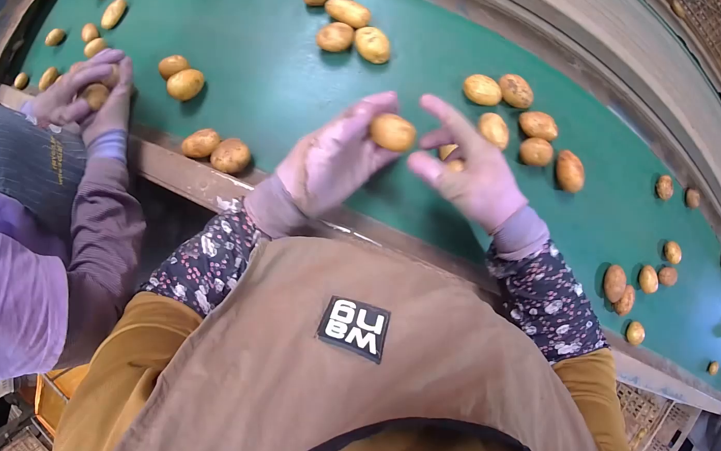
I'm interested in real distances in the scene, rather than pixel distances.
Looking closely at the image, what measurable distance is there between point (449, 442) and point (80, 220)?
1.252 feet

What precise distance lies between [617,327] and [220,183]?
689mm

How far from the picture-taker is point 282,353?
0.497ft

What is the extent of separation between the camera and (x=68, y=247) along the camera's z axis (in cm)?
24.2

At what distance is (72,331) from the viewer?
0.582 ft

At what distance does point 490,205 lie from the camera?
0.274m

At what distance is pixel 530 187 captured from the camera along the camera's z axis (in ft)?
1.379

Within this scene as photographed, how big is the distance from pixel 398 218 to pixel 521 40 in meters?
0.358

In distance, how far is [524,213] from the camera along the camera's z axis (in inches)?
10.95

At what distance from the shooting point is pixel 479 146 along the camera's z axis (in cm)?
27.9

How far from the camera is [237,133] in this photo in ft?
1.347

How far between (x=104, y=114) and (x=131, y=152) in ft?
0.280

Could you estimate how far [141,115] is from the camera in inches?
15.84

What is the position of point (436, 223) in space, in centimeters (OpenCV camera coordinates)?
(10.0, -0.4, 41.6)

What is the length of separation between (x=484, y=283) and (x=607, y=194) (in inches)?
11.32

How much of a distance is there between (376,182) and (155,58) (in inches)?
16.25

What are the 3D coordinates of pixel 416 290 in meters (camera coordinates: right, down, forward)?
(0.043, 0.049, 0.238)

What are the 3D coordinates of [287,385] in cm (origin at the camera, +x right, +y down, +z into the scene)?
(-3.4, 7.7, 13.8)
